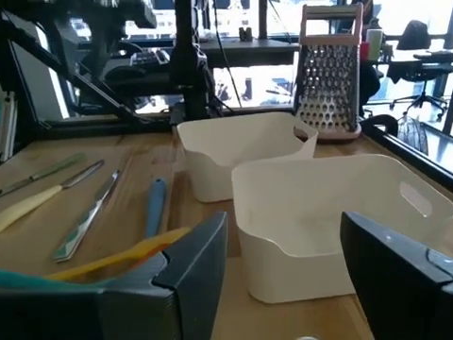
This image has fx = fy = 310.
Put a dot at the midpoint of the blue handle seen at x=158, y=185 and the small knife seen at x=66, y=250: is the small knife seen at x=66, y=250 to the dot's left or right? left
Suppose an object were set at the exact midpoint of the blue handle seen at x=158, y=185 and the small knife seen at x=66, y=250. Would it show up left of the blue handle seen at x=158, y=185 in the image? yes
